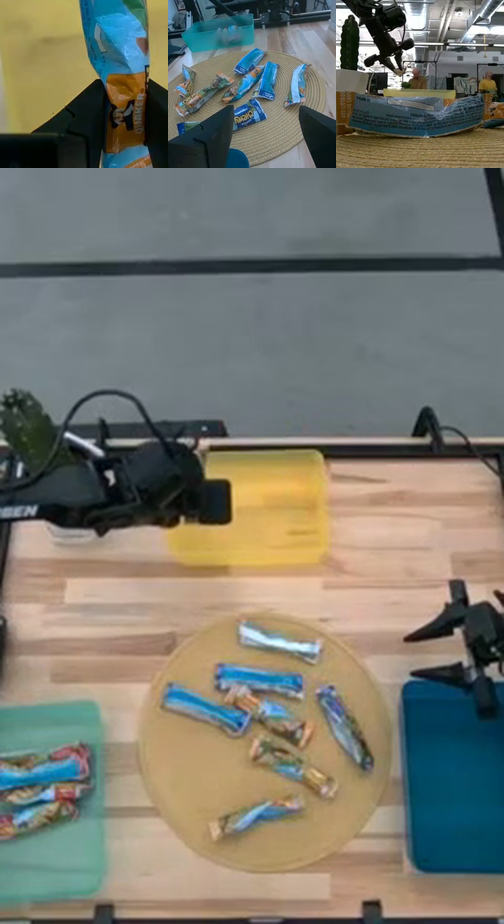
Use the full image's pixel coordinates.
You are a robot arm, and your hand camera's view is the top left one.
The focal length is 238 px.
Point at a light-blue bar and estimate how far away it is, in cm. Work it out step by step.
Location: (112, 25)
Edge pixels: (87, 49), (148, 39)
Span in the image = sqrt((148 - 87)^2 + (49 - 39)^2) = 62 px
Real span: about 2.4 cm
Depth = focal length * real span / span in the image = 238 * 2.4 / 62 = 9.2 cm
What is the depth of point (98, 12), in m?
0.088
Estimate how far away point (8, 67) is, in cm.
21.4
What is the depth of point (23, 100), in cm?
21.3
